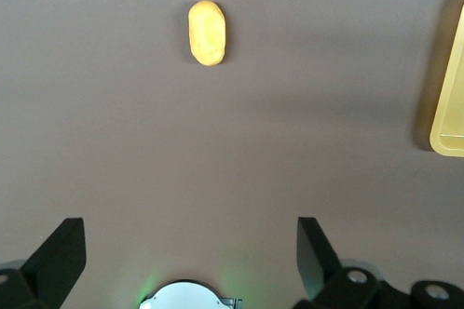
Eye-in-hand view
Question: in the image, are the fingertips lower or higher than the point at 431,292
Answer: The fingertips are higher in the image.

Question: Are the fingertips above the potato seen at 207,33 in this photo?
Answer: No.

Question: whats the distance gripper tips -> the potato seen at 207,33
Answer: My estimate: 385 mm.

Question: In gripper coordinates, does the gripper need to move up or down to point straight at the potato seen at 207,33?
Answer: It's up.

